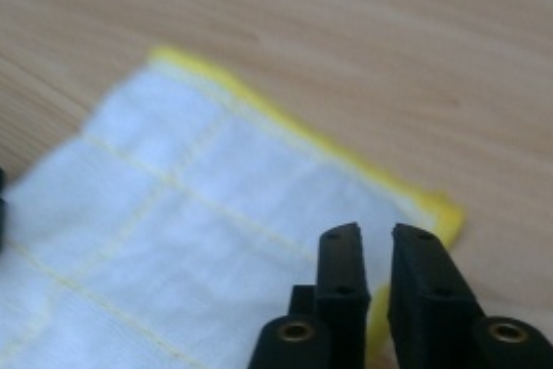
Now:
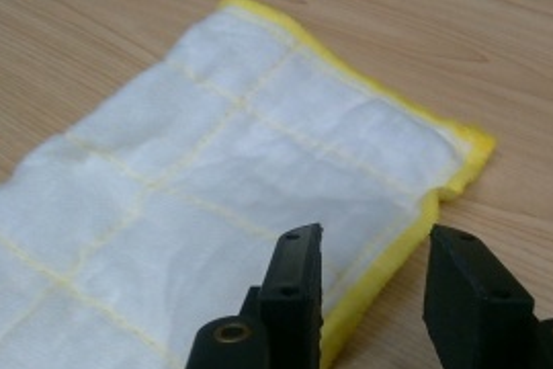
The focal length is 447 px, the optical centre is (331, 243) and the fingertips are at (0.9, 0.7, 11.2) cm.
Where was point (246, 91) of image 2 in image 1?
[177, 164]
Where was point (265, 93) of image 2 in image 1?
[198, 165]
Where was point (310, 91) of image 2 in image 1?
[251, 159]
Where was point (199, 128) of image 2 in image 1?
[122, 212]
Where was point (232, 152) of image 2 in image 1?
[159, 240]
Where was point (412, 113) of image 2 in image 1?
[370, 180]
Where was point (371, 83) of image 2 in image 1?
[323, 143]
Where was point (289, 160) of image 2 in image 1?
[224, 251]
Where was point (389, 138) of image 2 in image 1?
[341, 215]
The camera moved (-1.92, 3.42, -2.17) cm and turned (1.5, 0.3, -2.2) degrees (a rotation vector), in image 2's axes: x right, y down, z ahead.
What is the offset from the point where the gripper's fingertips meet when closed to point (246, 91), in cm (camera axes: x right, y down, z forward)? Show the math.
Match in image 1: (177, 164)
Lens distortion: small
Without the rotation = (177, 164) rotated by (-1.5, -0.3, 2.2) degrees = (178, 170)
Parallax in y = 170 - 91 = 79 px
Pixels from centre = 170 - 243 = -73 px
Depth = (focal length * move down - pixels from centre * move ahead) / parallax = (447 * 3.42 - (-73) * (-2.17)) / 79 = (1528.74 - 158.41) / 79 = 1370.33 / 79 = 17.3 cm
Right of the camera = (x - centre x) * depth / focal length = (246 - 331) * 17.3 / 447 = -3.3 cm
Down from the camera = (y - centre y) * depth / focal length = (91 - 243) * 17.3 / 447 = -5.9 cm
Offset = (right, down, depth) - fingertips = (-3.3, -5.9, 17.3) - (0.9, 0.7, 11.2) = (-4.2, -6.6, 6.1) cm
Is that point where the fingertips would close? no
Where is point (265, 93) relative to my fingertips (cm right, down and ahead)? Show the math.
Match in image 1: (198, 165)
Lens distortion: small
Without the rotation = (198, 165) rotated by (-1.5, -0.3, 2.2) degrees = (199, 172)
Parallax in y = 172 - 93 = 79 px
Pixels from centre = 172 - 243 = -71 px
Depth = (focal length * move down - pixels from centre * move ahead) / parallax = (447 * 3.42 - (-71) * (-2.17)) / 79 = (1528.74 - 154.07) / 79 = 1374.67 / 79 = 17.4 cm
Right of the camera = (x - centre x) * depth / focal length = (265 - 331) * 17.4 / 447 = -2.6 cm
Down from the camera = (y - centre y) * depth / focal length = (93 - 243) * 17.4 / 447 = -5.8 cm
Offset = (right, down, depth) - fingertips = (-2.6, -5.8, 17.4) - (0.9, 0.7, 11.2) = (-3.5, -6.5, 6.2) cm
Is that point where the fingertips would close? no
